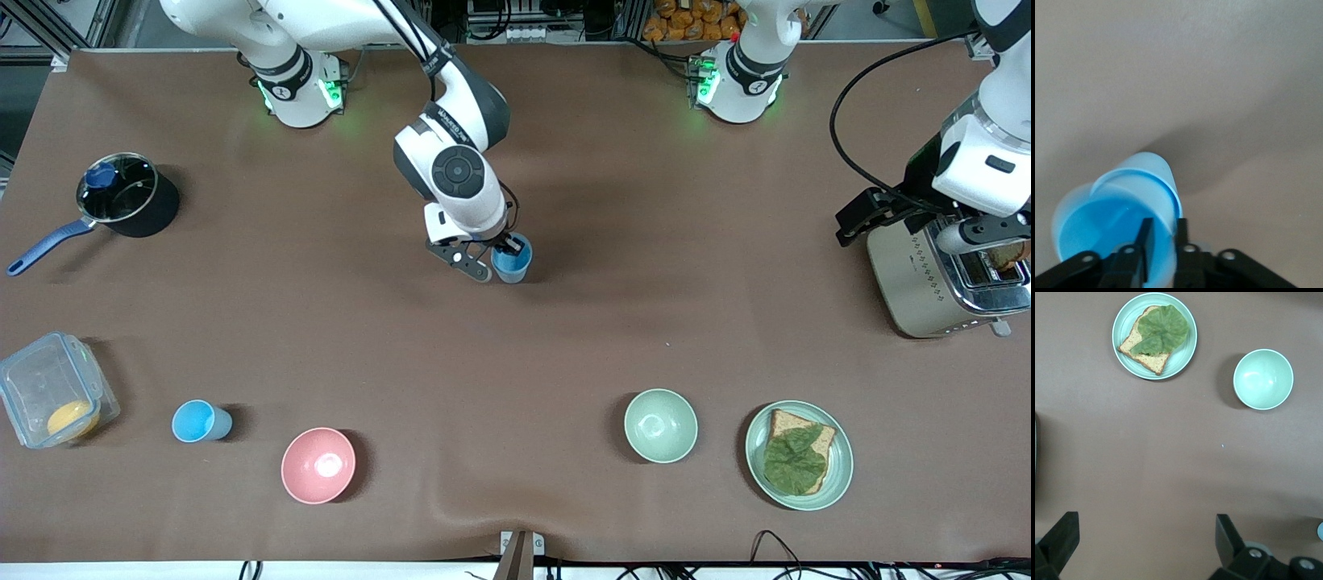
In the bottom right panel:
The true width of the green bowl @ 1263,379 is 13.3 cm.
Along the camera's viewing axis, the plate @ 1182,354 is 55.8 cm out.
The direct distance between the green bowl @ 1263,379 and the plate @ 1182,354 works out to 20.3 cm.
